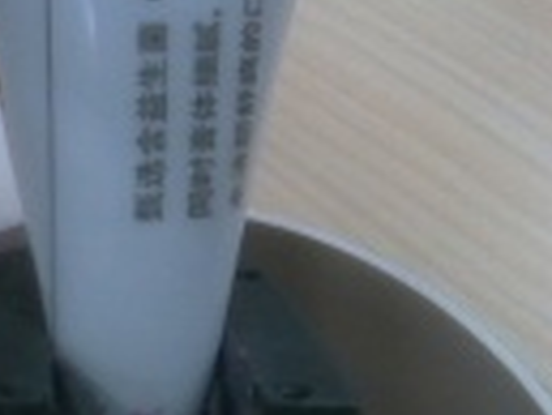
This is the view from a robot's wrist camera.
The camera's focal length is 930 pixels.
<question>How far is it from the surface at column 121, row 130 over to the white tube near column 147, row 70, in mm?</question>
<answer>Approximately 5 millimeters.</answer>
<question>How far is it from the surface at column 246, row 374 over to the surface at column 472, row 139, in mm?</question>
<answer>Approximately 212 millimeters.</answer>
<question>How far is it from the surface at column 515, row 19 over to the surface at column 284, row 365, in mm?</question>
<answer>Approximately 263 millimeters.</answer>
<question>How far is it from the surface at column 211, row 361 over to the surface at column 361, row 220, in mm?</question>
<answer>Approximately 172 millimeters.</answer>
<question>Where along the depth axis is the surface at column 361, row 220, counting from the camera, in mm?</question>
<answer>Approximately 253 millimeters.</answer>
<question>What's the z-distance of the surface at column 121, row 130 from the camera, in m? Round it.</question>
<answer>Approximately 0.07 meters.</answer>
